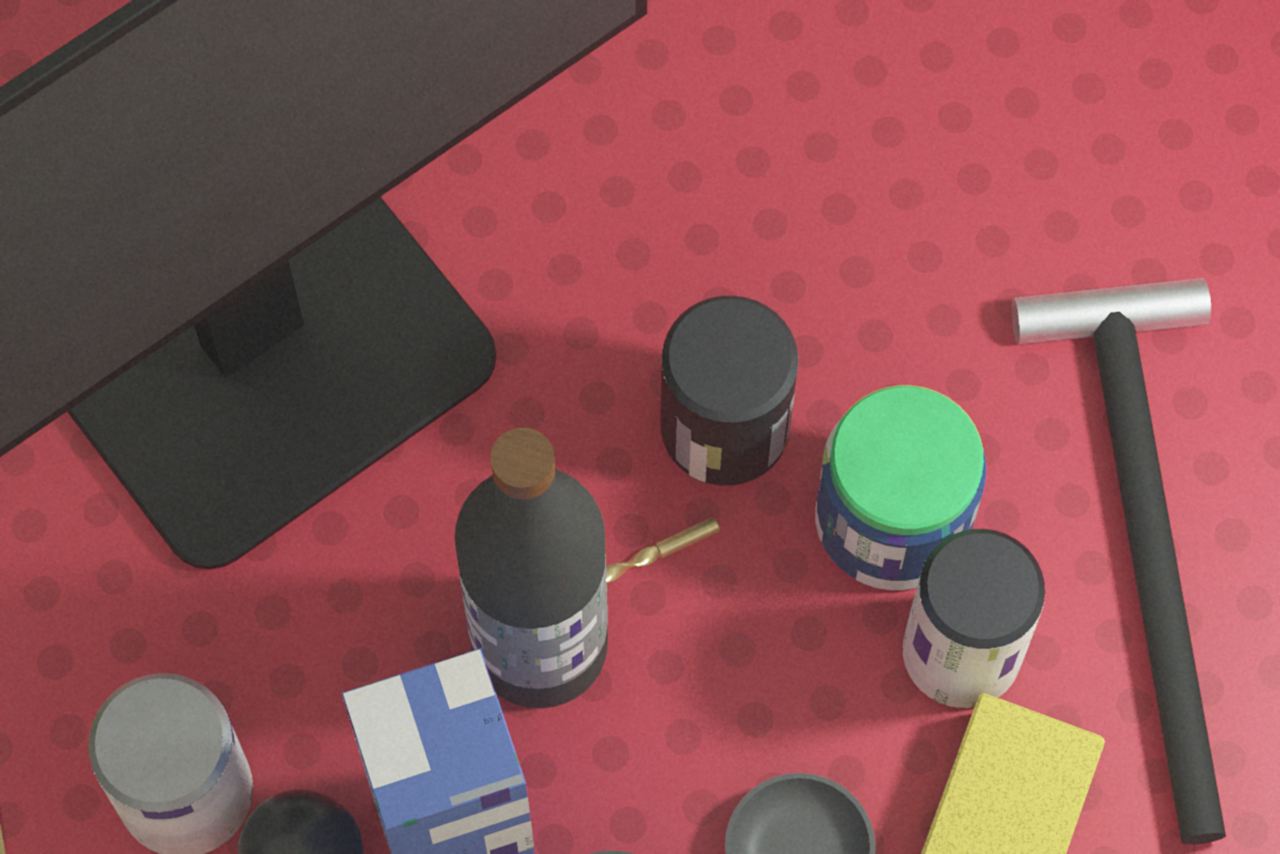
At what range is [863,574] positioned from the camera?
183.0 centimetres

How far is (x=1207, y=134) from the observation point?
1.95 m

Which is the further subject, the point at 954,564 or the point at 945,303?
the point at 945,303

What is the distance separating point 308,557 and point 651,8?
0.40m

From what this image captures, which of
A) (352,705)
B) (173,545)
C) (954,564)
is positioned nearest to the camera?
(352,705)

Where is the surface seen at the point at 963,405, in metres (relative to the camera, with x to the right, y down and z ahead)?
(0.185, -0.012, 1.888)

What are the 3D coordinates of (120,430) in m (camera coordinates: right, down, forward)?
(-0.295, 0.002, 1.871)

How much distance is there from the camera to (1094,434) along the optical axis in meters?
1.88

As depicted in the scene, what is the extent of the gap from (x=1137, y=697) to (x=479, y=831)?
0.40 m

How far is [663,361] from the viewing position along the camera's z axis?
178.2 centimetres

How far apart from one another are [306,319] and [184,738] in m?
0.30

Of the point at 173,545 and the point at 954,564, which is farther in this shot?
the point at 173,545

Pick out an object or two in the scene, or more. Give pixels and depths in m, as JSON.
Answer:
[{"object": "jar", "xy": [897, 484], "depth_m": 1.761}]

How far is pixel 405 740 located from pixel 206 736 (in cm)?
14.8

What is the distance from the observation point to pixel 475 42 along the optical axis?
1716 mm

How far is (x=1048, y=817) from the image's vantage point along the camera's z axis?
1.76m

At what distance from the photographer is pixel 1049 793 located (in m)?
1.77

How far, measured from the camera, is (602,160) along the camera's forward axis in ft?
6.37
